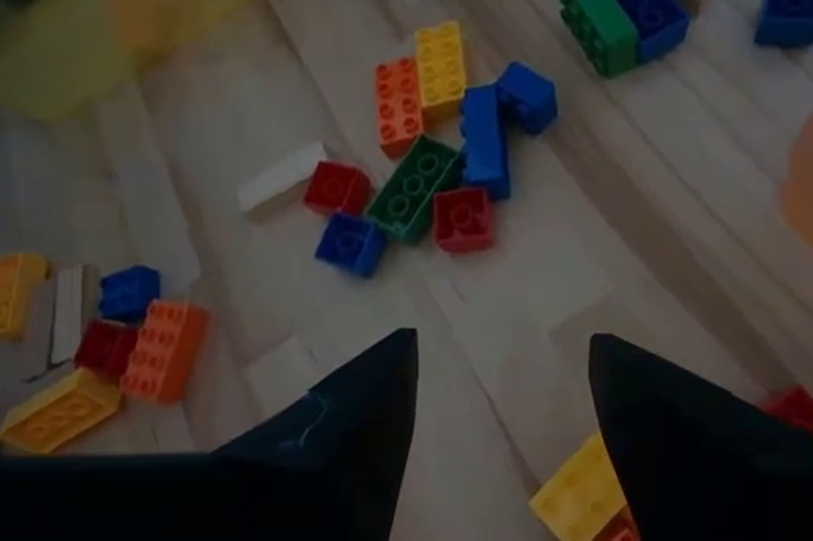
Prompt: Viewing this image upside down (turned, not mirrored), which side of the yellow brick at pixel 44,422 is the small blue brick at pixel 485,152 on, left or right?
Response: left

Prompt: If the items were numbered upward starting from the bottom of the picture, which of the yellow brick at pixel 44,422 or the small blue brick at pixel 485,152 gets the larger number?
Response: the small blue brick

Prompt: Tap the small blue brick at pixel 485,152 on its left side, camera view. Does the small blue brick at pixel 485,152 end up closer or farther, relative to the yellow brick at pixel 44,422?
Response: farther

